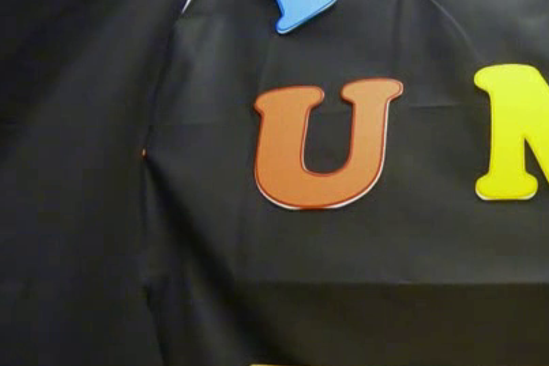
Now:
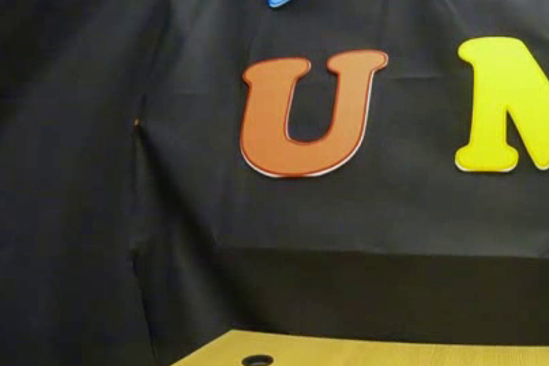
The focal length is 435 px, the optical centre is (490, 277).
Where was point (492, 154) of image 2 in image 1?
[511, 182]
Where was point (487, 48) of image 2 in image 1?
[502, 76]
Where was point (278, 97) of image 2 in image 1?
[292, 127]
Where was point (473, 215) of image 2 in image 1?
[495, 244]
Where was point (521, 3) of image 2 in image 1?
[531, 29]
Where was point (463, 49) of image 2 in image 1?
[479, 77]
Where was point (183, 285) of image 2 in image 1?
[200, 321]
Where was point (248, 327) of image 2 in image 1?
[271, 361]
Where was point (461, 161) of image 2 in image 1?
[481, 190]
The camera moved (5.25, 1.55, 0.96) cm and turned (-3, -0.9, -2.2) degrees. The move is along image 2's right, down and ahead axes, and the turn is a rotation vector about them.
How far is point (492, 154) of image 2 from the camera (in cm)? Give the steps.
In image 1: (511, 182)
Lens distortion: too large to triangulate
Depth by eye: about 70.0 cm
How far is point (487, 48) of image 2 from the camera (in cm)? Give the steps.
In image 1: (502, 76)
Lens distortion: too large to triangulate
Depth by eye: about 67.3 cm
